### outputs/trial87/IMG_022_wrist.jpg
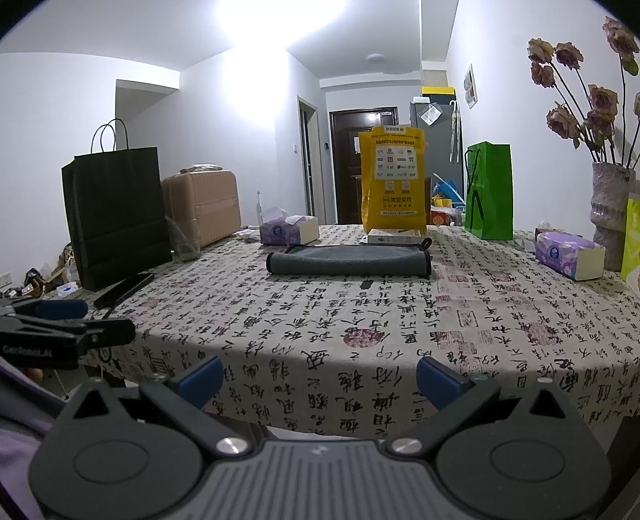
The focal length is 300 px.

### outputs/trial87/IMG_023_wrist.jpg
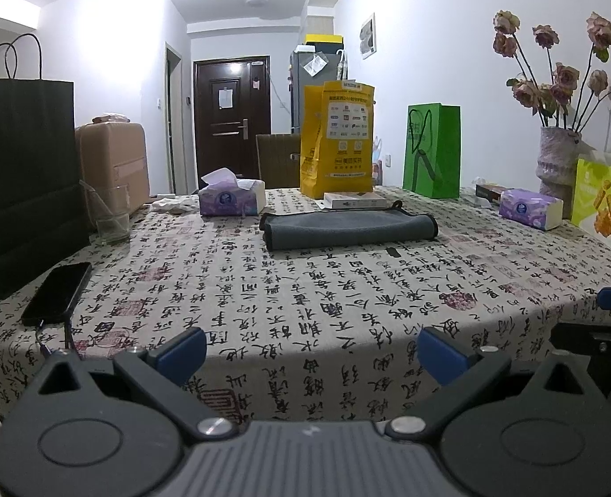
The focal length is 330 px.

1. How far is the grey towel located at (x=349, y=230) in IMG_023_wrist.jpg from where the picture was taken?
50.7cm
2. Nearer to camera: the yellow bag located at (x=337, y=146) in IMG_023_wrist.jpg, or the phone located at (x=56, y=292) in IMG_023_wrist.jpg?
the phone
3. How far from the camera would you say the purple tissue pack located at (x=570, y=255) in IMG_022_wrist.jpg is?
38.9cm
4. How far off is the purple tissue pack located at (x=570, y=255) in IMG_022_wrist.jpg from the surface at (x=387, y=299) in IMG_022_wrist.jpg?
36.2cm
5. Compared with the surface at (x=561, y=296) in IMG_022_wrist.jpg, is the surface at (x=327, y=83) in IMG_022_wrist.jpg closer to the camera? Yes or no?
no
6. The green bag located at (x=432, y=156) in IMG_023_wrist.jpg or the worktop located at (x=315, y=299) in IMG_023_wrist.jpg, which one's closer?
the worktop
